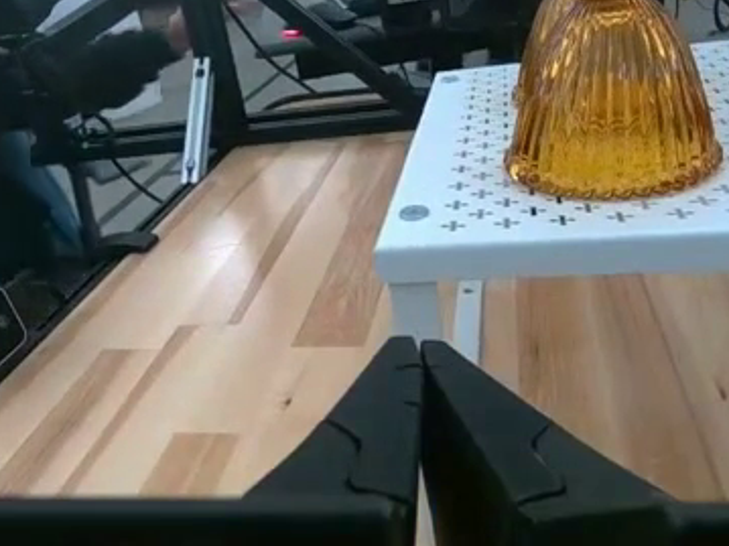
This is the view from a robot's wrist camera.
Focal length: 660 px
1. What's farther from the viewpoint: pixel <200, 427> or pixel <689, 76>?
Between pixel <200, 427> and pixel <689, 76>, the one lying at greater depth is pixel <200, 427>.
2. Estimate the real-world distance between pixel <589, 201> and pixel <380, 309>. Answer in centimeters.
The real-world distance between pixel <589, 201> and pixel <380, 309> is approximately 22.5 centimetres.
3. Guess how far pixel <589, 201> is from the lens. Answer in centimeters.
Pixel <589, 201> lies at roughly 20.0 centimetres from the camera.
